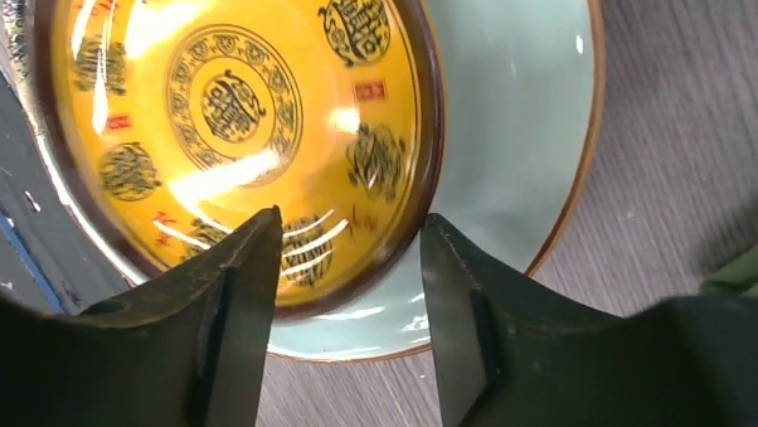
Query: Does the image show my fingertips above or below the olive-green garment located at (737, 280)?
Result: The fingertips appear above the olive-green garment located at (737, 280) in the image.
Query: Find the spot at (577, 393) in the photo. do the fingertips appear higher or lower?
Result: The fingertips are higher in the photo.
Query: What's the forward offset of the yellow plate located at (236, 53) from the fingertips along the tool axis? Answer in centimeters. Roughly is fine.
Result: Around 5 centimeters to go.
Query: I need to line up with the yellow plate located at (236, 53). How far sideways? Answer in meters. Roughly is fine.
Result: For the yellow plate located at (236, 53): 0.04 meters to the left.
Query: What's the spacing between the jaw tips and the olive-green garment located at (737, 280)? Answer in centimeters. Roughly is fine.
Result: approx 12 centimeters
